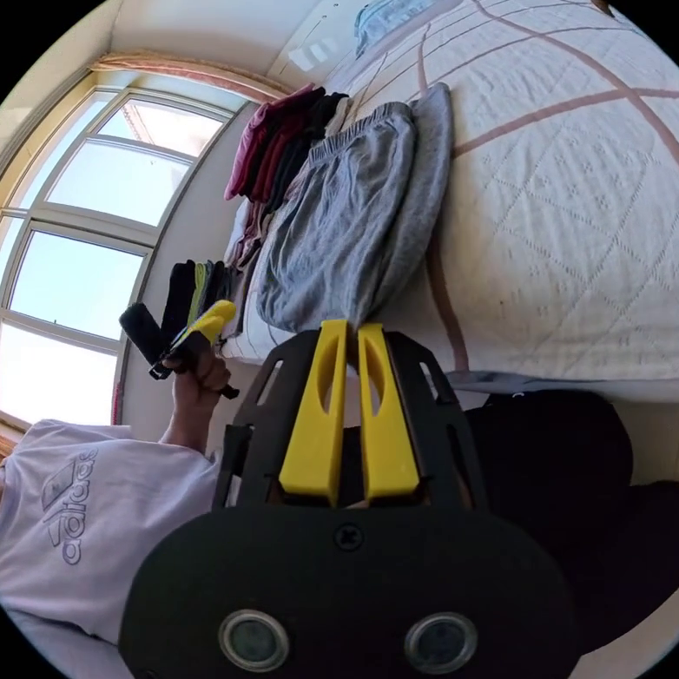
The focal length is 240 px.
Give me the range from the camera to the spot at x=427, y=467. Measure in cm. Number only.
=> 6.0
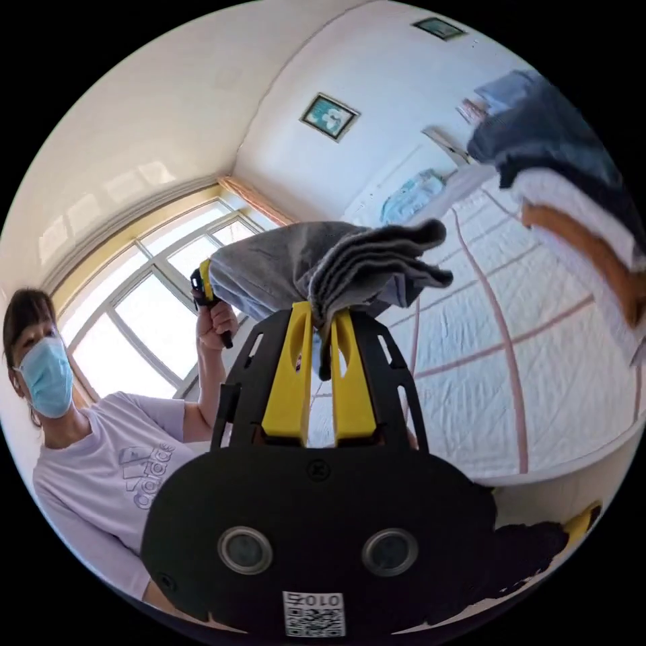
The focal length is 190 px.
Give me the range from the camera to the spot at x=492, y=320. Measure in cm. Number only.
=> 24.1
